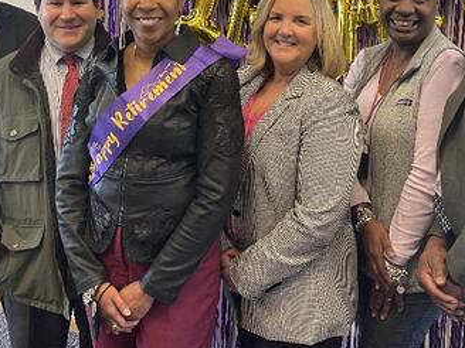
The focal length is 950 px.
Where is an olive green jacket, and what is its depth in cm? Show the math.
Pixel: (12, 183)
Edges: (3, 58), (17, 299)
Size in the image = sqrt((17 - 3)^2 + (299 - 58)^2) = 241 px
True size ≈ 65.5 cm
Depth = focal length * true size / size in the image = 950 * 65.5 / 241 = 258.2 cm
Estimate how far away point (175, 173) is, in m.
2.361
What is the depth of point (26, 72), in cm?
257.3
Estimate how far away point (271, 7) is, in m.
2.479
